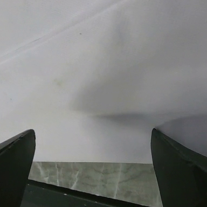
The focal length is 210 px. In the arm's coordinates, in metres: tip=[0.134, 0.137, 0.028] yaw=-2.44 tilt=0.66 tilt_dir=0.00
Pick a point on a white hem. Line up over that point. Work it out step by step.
White hem: pixel (95, 78)
Spot straight below the gripper: (109, 120)
Error right in the picture: about -0.013 m
Error up in the picture: about 0.033 m
Picture right, in the arm's axes = (cos(yaw), sin(yaw)) = (cos(-2.44), sin(-2.44)) = (-0.764, -0.645)
Picture up, in the arm's axes = (-sin(yaw), cos(yaw)) = (0.645, -0.764)
Move = error right * picture right + error up * picture up = -0.013 * (-0.764, -0.645) + 0.033 * (0.645, -0.764) = (0.031, -0.017) m
New position = tip + move = (0.134, 0.137) + (0.031, -0.017) = (0.165, 0.120) m
Distance to move = sqrt(0.031^2 + (-0.017)^2) = 0.035 m
Lined up before the move (within 0.02 m)? 0.035 >= 0.02, so no
